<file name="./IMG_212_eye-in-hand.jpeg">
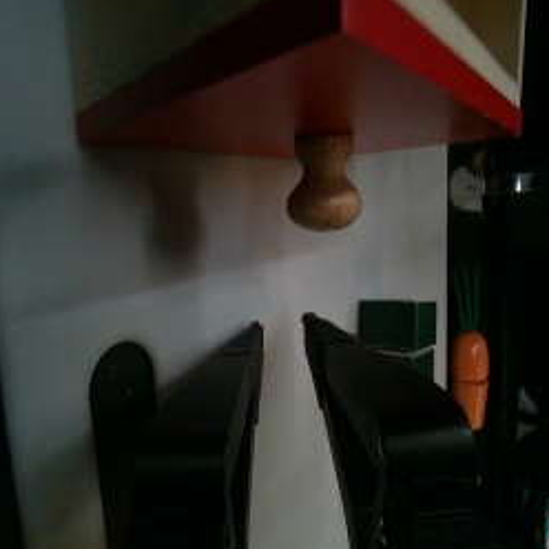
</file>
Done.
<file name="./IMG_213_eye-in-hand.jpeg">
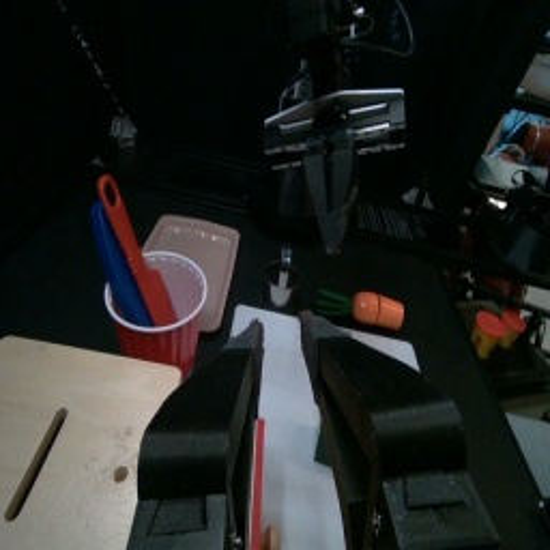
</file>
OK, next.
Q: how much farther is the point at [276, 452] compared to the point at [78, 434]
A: 130 mm
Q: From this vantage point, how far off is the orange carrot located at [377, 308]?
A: 471 mm
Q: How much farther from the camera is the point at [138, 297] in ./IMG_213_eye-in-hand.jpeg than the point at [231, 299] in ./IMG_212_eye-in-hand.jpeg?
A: 179 mm
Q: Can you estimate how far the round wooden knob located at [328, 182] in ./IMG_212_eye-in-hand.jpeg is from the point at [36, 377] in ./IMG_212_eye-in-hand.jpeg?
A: 87 mm
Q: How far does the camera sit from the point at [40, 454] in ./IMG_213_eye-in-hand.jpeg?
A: 202 mm
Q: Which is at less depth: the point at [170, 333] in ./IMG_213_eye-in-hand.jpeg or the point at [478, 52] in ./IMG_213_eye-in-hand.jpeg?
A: The point at [170, 333] in ./IMG_213_eye-in-hand.jpeg
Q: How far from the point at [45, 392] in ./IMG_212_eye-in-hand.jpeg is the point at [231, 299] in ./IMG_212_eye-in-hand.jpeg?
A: 65 mm
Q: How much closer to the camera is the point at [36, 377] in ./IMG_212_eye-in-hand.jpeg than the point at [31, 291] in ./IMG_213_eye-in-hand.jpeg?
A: 325 mm
